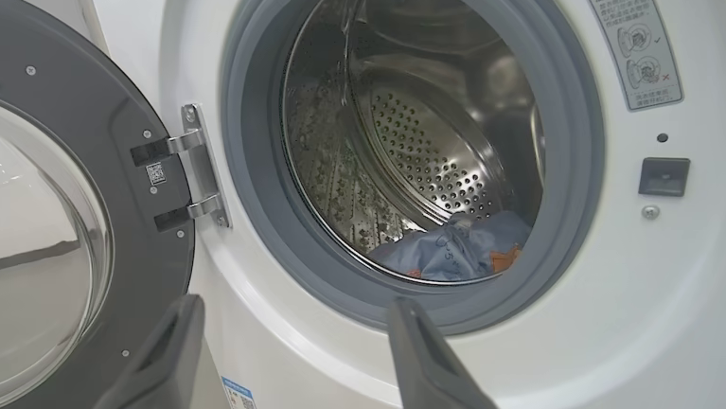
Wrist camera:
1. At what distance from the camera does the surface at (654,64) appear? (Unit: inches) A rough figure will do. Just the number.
11
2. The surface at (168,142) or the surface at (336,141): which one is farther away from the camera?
surface at (336,141)
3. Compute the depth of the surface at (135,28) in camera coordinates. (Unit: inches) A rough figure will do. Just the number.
16
